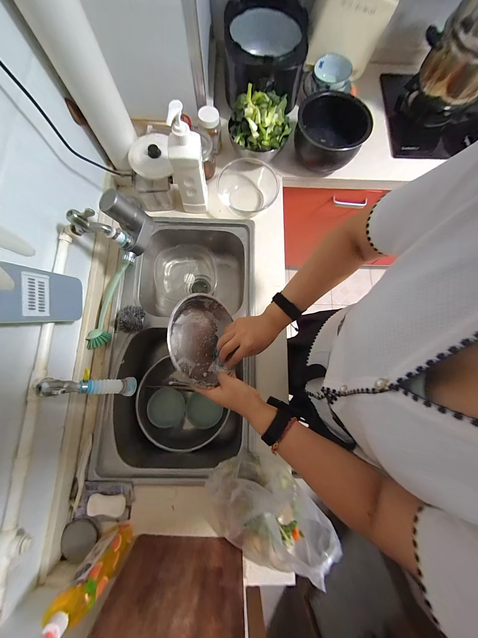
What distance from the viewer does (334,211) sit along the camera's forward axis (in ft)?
2.993

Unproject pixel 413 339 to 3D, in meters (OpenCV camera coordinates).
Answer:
(0.178, 0.020, 0.218)

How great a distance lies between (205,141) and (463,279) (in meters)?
0.777

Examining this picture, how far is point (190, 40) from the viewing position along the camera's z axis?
585 mm

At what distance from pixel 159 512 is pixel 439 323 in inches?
27.92

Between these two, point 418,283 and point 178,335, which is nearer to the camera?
point 418,283

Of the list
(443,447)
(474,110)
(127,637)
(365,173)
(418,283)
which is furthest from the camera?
(474,110)

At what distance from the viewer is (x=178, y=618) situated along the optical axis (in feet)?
1.214

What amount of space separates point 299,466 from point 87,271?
0.701 meters

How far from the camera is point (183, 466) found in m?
0.578

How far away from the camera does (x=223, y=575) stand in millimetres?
442

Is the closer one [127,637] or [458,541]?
[458,541]

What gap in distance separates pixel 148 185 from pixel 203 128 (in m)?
0.261

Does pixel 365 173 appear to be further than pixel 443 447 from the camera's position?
Yes

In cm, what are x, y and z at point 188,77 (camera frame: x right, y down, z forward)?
(-16.0, -77.0, 68.7)

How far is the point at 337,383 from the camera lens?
33.7 centimetres

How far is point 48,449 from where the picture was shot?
51.5 centimetres

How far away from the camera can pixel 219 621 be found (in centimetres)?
36.7

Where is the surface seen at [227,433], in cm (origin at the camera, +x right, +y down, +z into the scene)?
(-4.1, 40.7, 76.8)

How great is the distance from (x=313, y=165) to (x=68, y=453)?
1117mm

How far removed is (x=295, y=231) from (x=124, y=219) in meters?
0.752

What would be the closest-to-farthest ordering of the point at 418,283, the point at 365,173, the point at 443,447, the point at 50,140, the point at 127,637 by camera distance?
the point at 443,447
the point at 418,283
the point at 127,637
the point at 50,140
the point at 365,173

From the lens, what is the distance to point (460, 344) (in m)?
0.186
